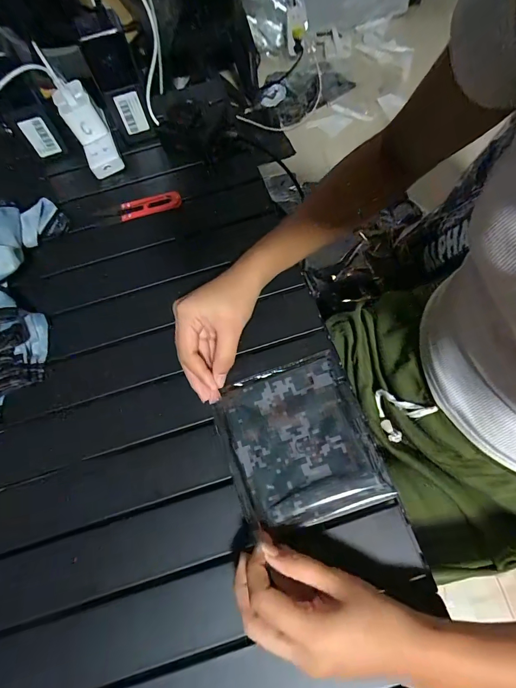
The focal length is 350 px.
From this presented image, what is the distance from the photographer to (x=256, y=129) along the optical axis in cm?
103.2

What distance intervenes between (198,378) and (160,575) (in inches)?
6.66

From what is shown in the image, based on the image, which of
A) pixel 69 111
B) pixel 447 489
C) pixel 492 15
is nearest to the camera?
pixel 492 15

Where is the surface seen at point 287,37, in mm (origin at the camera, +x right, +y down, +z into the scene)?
(99, -1031, 1168)

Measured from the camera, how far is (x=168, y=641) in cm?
27.7

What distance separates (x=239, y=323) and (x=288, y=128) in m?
1.02

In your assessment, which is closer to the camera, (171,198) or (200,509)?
(200,509)

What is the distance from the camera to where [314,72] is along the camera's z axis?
1.10 metres

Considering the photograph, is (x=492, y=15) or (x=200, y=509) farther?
(x=200, y=509)

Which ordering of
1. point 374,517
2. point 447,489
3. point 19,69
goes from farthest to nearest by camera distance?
point 19,69 > point 447,489 > point 374,517

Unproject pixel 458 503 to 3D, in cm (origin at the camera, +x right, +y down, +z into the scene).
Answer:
(19.8, 15.8, 34.4)

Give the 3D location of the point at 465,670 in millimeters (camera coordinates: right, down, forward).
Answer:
(130, 205, 217)

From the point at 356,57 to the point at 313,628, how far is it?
5.188 ft

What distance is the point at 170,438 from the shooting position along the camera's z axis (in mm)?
340

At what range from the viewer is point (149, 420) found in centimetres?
34.8

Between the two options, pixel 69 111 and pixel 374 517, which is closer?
pixel 374 517

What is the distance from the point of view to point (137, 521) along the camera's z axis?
0.31 metres

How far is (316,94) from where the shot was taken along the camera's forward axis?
3.589ft

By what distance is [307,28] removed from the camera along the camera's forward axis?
3.839 ft

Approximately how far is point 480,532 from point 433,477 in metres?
0.06

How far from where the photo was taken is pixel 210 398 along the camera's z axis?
335 mm

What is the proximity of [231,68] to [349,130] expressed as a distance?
1.554 ft

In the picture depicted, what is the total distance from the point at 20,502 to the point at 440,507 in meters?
0.41
